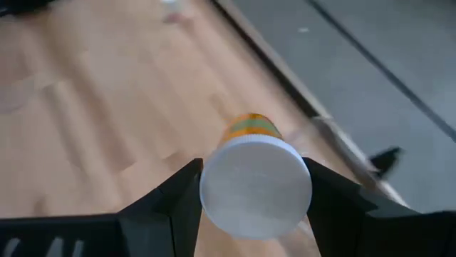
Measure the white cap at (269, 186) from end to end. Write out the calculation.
True size: about 4.3 cm
Opposite edges: (200, 186), (311, 186)
Size in pixels = 311 - 200 = 111 px
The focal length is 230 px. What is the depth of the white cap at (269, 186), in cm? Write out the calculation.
Depth = focal length * true size / size in pixels = 230 * 4.3 / 111 = 8.9 cm
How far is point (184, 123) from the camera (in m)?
0.439
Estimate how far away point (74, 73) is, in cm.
46.4
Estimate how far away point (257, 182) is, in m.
0.089
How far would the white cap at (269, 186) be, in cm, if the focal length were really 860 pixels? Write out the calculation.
Depth = focal length * true size / size in pixels = 860 * 4.3 / 111 = 33.3 cm
